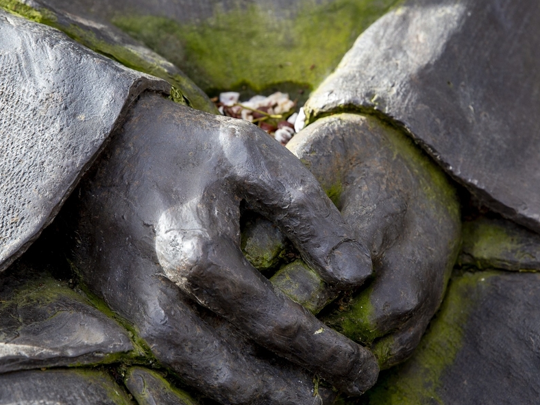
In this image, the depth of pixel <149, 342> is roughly 46 centimeters.
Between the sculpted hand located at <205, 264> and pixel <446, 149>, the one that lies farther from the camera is pixel <446, 149>.
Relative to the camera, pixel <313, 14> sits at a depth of 62 centimeters.
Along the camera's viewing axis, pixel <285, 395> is 47 centimeters out.
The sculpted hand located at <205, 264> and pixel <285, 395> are 8 centimeters apart.
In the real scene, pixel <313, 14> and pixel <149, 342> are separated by 25 centimeters, point to point.
